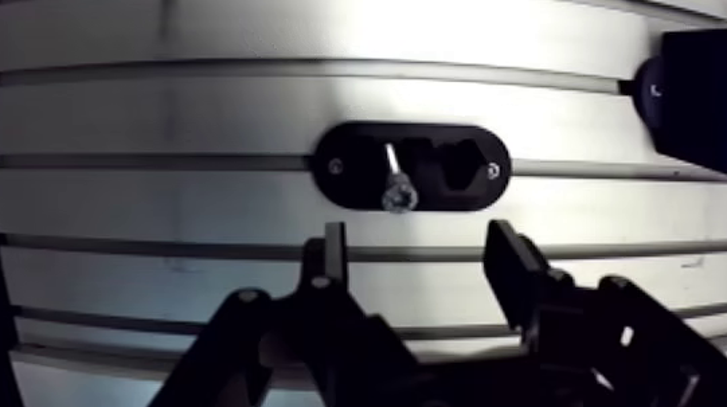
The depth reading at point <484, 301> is 0.296 m.
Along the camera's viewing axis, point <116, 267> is 0.275 m out.
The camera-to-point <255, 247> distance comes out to 0.281 m.
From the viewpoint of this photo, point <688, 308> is 0.314 m away.
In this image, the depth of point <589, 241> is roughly 0.291 m.
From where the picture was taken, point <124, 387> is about 0.279 m away.
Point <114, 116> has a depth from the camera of 0.253 m.
